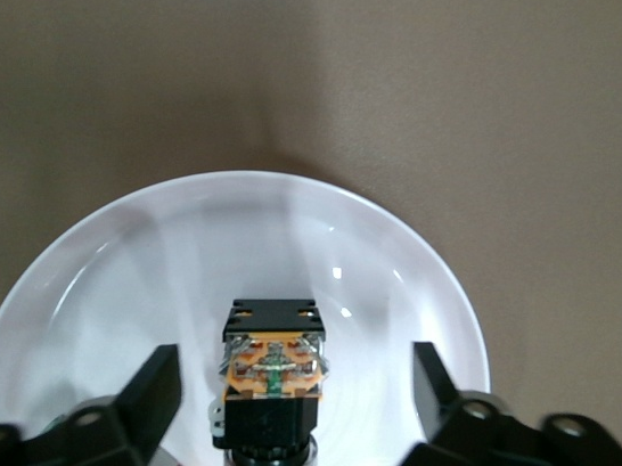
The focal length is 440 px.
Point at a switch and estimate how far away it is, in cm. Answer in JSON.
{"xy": [271, 369], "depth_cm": 14.6}
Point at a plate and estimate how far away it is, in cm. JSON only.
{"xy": [129, 233], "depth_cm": 15.6}
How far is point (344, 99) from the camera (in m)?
0.164
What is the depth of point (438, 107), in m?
0.169
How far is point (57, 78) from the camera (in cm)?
15.2
